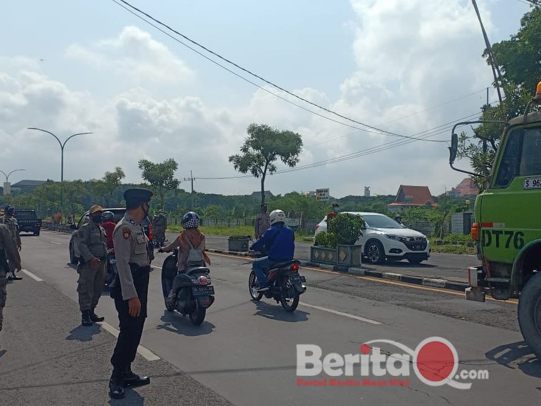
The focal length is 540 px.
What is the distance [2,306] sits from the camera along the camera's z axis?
7.09 meters

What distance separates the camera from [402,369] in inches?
216

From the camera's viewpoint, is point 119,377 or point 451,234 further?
point 451,234

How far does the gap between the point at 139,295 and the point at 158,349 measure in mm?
1642

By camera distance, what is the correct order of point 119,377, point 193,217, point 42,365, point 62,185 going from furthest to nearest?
point 62,185
point 193,217
point 42,365
point 119,377

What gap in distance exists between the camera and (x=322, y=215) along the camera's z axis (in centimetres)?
5101

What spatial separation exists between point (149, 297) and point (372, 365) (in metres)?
5.98

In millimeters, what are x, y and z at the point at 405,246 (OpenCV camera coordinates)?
(3946, 1274, 15452)

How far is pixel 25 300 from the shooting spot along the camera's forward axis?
1067cm

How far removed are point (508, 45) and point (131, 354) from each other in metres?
19.4

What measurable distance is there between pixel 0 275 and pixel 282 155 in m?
36.1

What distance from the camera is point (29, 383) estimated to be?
17.8ft

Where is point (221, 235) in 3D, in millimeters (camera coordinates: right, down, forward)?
(-3898, 2579, 43100)

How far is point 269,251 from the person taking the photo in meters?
8.95

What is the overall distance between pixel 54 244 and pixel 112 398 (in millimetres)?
25744

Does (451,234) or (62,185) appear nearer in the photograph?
(451,234)

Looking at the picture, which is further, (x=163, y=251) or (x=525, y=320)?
(x=163, y=251)

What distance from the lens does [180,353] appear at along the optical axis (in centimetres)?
639

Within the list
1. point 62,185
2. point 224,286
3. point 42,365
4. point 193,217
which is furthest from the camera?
point 62,185

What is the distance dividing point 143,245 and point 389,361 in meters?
2.90

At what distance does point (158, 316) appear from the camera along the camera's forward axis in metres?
8.68

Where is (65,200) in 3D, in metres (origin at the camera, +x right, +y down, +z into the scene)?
(-28.45, -0.30, 76.45)

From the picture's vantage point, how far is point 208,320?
27.2ft
